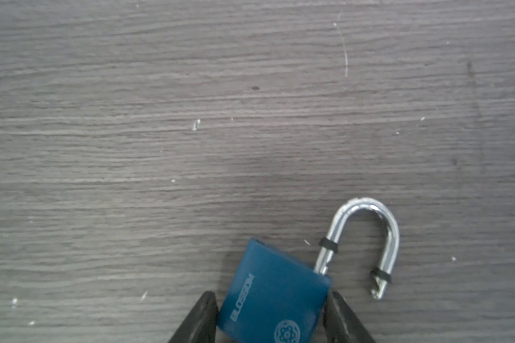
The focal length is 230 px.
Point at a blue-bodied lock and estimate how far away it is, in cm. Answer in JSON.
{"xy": [274, 301], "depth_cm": 8.7}
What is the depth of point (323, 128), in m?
0.116
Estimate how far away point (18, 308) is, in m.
0.106
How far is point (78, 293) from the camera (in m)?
0.107
